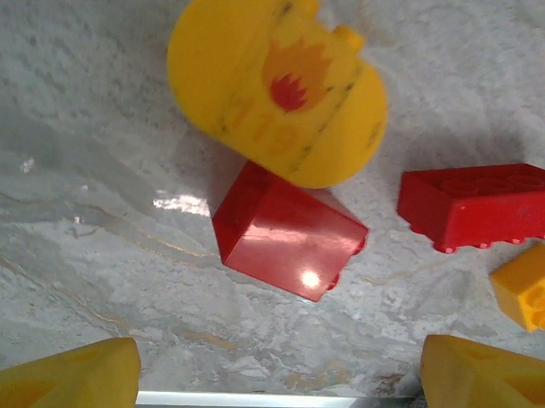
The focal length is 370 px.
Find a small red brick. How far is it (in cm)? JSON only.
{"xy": [288, 231], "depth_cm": 11.4}
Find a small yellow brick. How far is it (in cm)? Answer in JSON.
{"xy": [535, 283], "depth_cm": 17.6}
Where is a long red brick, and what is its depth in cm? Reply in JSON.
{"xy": [492, 207], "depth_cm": 13.0}
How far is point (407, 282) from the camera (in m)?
0.178
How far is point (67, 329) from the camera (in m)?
0.143
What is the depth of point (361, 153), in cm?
10.8
